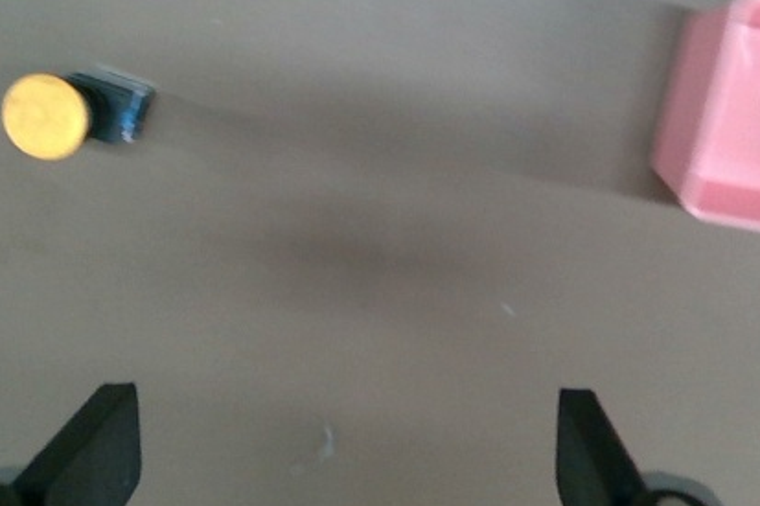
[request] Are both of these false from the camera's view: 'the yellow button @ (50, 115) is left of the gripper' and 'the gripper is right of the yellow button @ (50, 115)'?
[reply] no
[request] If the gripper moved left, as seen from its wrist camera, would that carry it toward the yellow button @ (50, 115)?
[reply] yes
